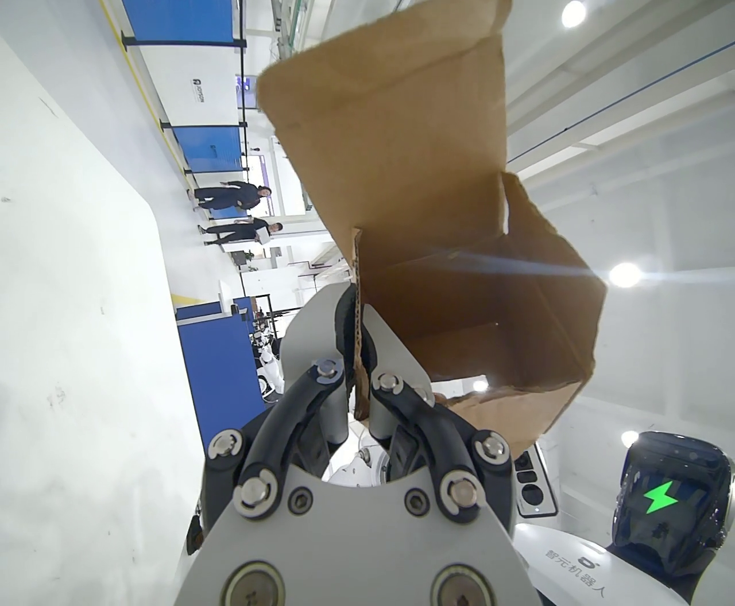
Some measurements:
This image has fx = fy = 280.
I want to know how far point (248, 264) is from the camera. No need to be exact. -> about 6.4 metres
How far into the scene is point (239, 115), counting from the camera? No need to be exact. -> about 3.7 metres
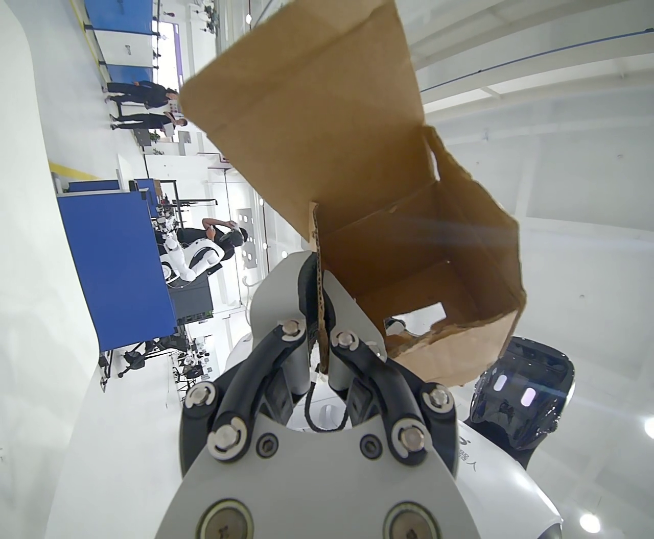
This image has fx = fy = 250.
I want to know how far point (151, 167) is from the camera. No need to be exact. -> about 5.3 metres
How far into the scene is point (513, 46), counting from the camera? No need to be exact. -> about 3.4 metres
